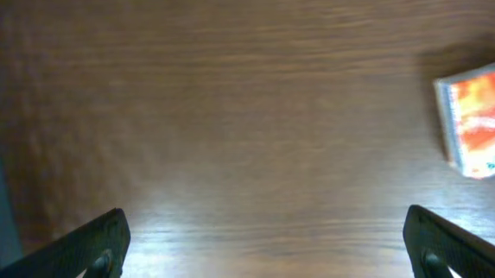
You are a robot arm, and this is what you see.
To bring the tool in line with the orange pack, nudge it right.
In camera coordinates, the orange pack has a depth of 190 millimetres.
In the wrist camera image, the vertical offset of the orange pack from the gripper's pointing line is 5 millimetres up.
